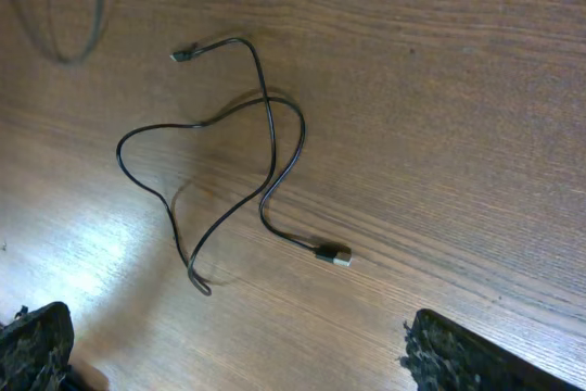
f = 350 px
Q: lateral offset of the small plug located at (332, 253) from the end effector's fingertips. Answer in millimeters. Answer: right by 74 mm
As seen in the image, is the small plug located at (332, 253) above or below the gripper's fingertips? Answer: above
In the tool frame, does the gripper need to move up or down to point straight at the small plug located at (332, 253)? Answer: down
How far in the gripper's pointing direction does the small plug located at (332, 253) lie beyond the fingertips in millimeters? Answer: 182 mm
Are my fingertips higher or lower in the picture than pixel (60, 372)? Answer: higher
